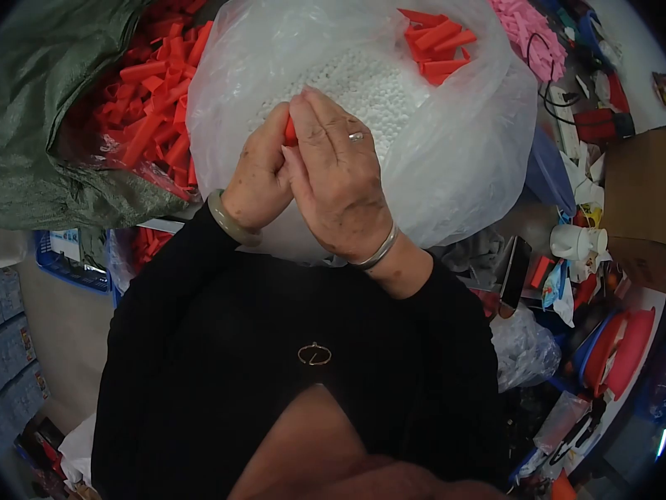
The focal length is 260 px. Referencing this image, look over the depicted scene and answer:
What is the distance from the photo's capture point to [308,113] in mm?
171

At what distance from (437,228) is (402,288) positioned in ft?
0.41

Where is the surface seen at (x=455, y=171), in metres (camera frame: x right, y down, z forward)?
(0.162, -0.103, 0.298)

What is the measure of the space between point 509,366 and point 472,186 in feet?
2.59

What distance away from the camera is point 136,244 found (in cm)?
73.5

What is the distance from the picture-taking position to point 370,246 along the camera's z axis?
8.56 inches

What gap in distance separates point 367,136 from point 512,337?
34.00 inches

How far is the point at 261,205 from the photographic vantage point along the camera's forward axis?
0.699 ft

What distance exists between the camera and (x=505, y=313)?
1.899ft

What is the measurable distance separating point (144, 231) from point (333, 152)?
0.89 m

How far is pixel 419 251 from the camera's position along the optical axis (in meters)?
0.25

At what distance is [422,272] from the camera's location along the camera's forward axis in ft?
0.81

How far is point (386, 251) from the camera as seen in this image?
23.1cm

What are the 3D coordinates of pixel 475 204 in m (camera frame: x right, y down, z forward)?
(0.190, -0.061, 0.300)

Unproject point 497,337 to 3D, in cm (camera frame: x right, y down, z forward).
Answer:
(54.0, 28.5, 67.6)

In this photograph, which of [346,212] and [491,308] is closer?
[346,212]

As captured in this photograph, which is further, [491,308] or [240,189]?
[491,308]

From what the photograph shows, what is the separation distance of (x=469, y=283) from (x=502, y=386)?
56.5 centimetres

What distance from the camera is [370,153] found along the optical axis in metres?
0.20

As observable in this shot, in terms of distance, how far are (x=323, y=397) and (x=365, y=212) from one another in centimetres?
14.7
